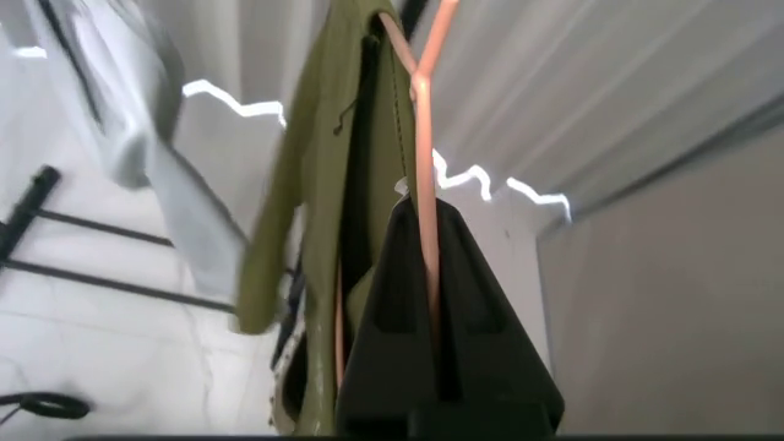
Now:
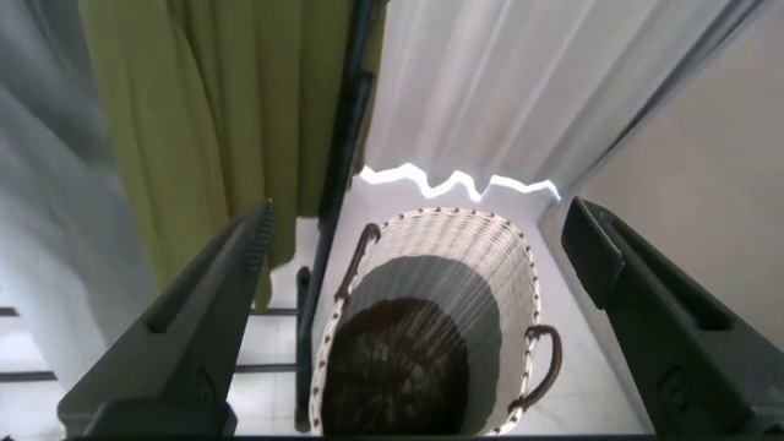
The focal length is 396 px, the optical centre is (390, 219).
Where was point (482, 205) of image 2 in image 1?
[490, 205]
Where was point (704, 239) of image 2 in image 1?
[669, 309]
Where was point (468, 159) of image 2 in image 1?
[491, 157]
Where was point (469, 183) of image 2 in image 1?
[485, 180]
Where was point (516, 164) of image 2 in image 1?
[538, 174]
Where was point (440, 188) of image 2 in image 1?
[456, 178]
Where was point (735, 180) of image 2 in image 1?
[715, 268]
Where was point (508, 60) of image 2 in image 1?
[548, 88]
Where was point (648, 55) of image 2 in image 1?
[692, 116]
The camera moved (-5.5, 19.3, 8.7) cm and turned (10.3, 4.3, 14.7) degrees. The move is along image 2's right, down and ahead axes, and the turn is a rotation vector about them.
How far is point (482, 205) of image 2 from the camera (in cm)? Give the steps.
Same point in image 1: (490, 205)
Lens distortion: small
Without the rotation = (490, 205) rotated by (-10.3, -4.3, -14.7) degrees = (462, 254)
Parallax in y = 254 - 205 = 49 px
Pixels from centre = 254 - 219 = 35 px
Depth = (focal length * move down - pixels from centre * move ahead) / parallax = (396 * 19.3 - 35 * 8.7) / 49 = (7642.8 - 304.5) / 49 = 7338.3 / 49 = 149.8 cm
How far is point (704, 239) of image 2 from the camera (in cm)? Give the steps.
Same point in image 1: (669, 309)
Lens distortion: small
Without the rotation = (669, 309) rotated by (-10.3, -4.3, -14.7) degrees = (659, 309)
Parallax in y = 309 - 239 = 70 px
Pixels from centre = 309 - 219 = 90 px
Depth = (focal length * move down - pixels from centre * move ahead) / parallax = (396 * 19.3 - 90 * 8.7) / 70 = (7642.8 - 783) / 70 = 6859.8 / 70 = 98.0 cm
